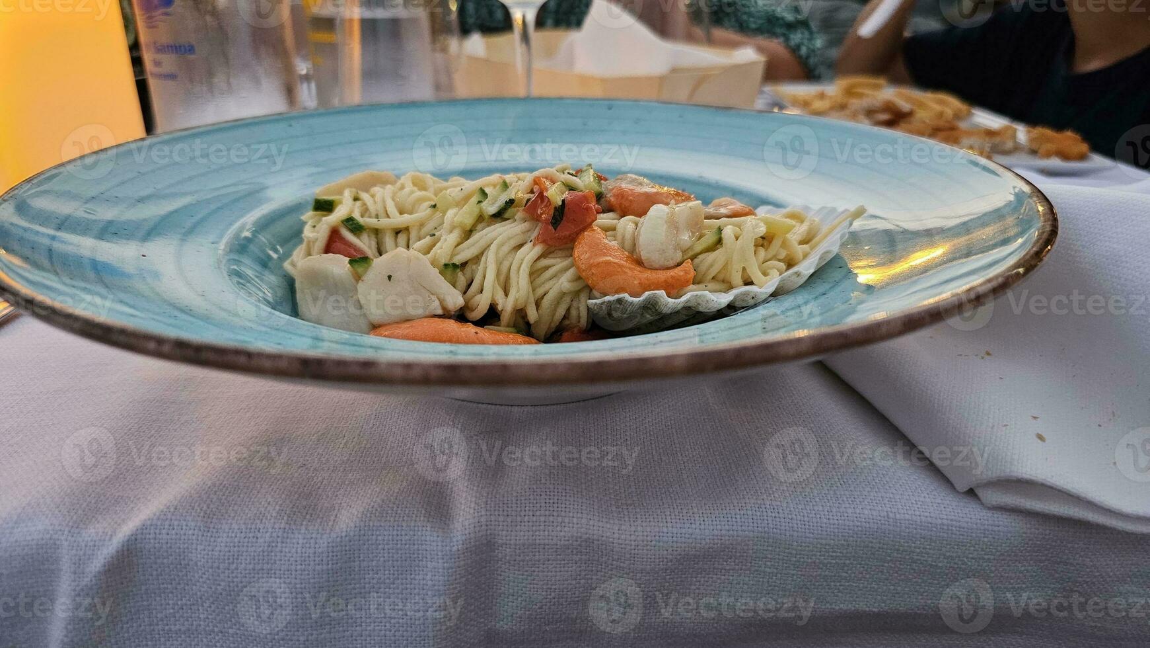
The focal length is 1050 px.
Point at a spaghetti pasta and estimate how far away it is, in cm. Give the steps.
Pixel: (514, 248)
Opposite edges: (302, 229), (855, 215)
Size in pixels = sqrt((855 - 302)^2 + (229 - 215)^2) = 553 px
Physical size: about 15.7 cm
Distance = focal length * physical size / size in pixels = 1050 * 15.7 / 553 = 29.8 cm
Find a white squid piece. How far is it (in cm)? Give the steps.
Pixel: (406, 289)
Opposite edges: (359, 284), (462, 295)
Size in pixels = sqrt((462 - 359)^2 + (295 - 284)^2) = 104 px
Physical size: about 2.6 cm
Distance = focal length * physical size / size in pixels = 1050 * 2.6 / 104 = 26.2 cm
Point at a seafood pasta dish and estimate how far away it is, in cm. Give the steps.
Pixel: (528, 252)
Opposite edges: (284, 266), (859, 211)
Size in pixels = sqrt((859 - 284)^2 + (266 - 211)^2) = 578 px
Physical size: about 16.0 cm
Distance = focal length * physical size / size in pixels = 1050 * 16.0 / 578 = 29.1 cm
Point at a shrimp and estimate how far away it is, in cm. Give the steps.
Pixel: (448, 332)
Opposite edges: (372, 329), (538, 341)
Size in pixels = sqrt((538 - 372)^2 + (341 - 329)^2) = 166 px
Physical size: about 4.0 cm
Distance = focal length * physical size / size in pixels = 1050 * 4.0 / 166 = 25.3 cm
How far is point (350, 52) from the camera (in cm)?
44.0
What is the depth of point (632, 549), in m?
0.21
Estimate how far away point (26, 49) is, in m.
0.35
